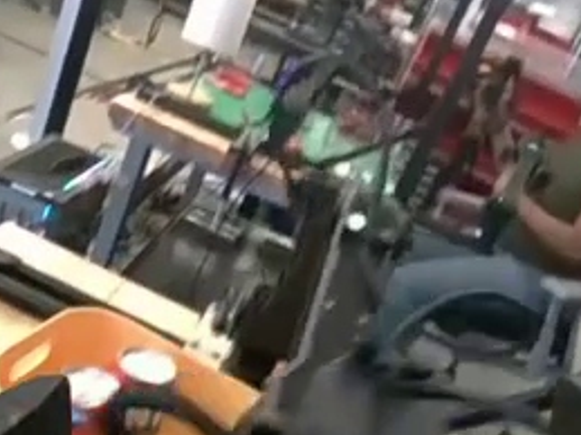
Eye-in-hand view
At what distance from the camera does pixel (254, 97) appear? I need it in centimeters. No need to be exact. 245 centimeters
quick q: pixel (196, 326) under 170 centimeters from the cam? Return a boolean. true
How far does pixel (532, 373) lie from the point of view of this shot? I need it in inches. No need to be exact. 87 inches
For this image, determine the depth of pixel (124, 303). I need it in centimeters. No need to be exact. 94 centimeters
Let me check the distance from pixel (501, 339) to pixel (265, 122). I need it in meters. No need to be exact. 0.98 meters
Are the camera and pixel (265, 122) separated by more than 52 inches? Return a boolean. true
